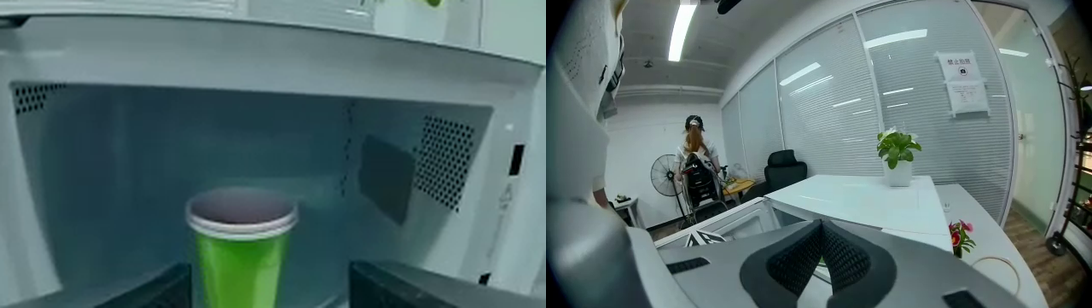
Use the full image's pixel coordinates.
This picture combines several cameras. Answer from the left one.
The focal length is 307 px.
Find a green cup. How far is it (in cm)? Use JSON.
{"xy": [239, 257], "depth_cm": 19.5}
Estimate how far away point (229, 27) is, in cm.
14.5
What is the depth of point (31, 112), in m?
0.154
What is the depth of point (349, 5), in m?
1.098
